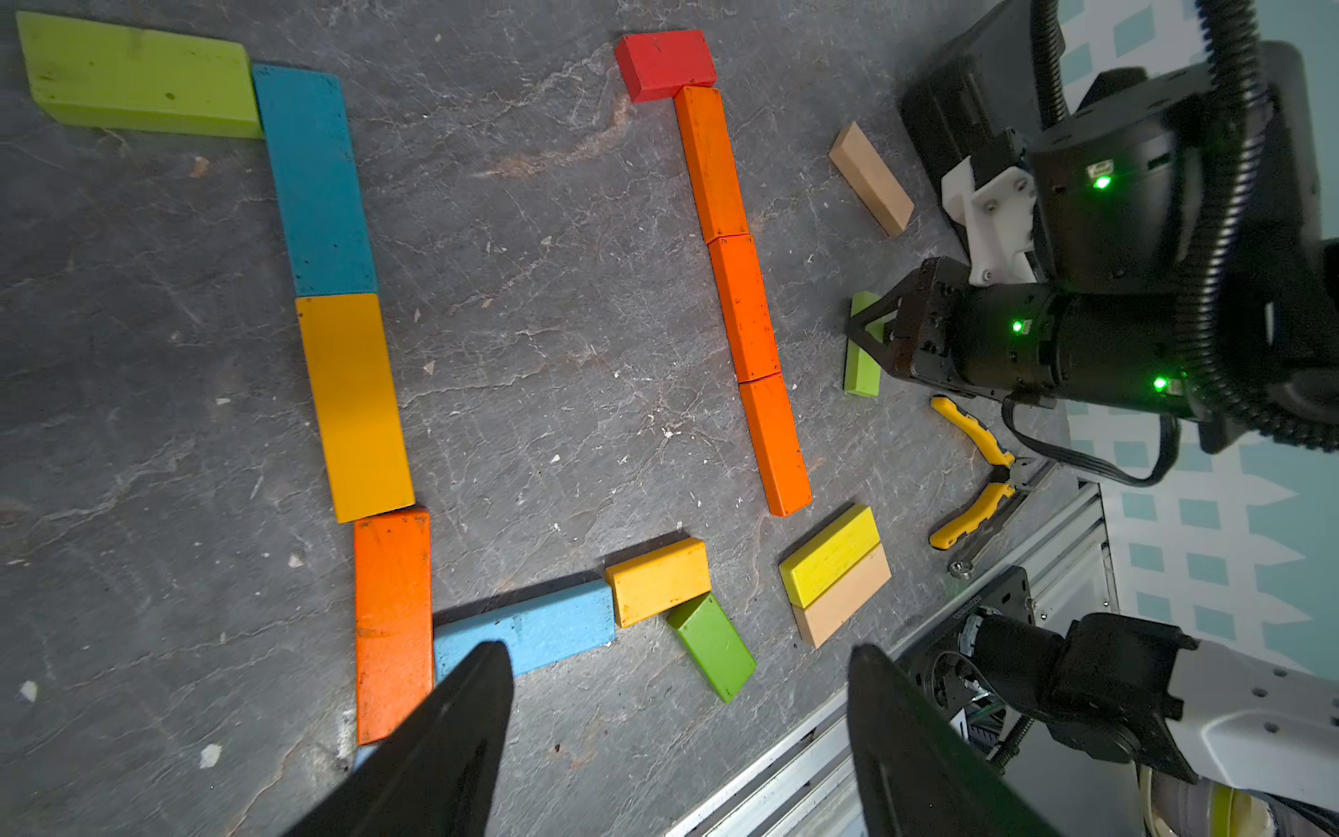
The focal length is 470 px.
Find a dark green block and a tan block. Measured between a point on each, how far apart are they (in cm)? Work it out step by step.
Dark green block: at (699, 620), depth ≈ 27.7 cm
Tan block: at (858, 161), depth ≈ 37.2 cm
Difference across the image ≈ 32.9 cm
Depth difference = 37.2 − 27.7 = 9.5 cm
Distance = √(difference across the image² + depth difference²) = √(32.9² + 9.5²) = 34.2 cm
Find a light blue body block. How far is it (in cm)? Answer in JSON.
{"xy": [300, 97], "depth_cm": 19.6}
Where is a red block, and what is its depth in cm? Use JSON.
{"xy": [662, 59], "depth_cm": 28.6}
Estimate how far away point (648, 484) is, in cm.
28.2
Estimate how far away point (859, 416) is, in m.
0.376
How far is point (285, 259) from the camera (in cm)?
20.2
